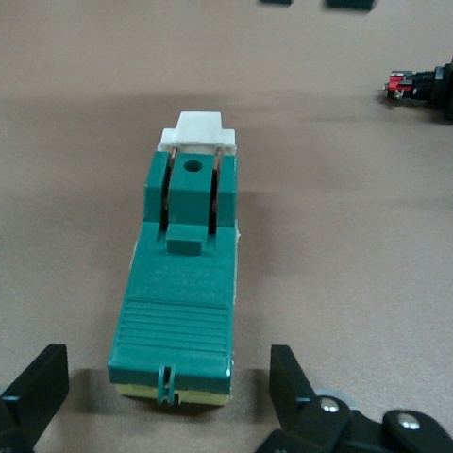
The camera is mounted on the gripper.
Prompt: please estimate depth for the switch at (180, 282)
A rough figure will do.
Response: 6 inches

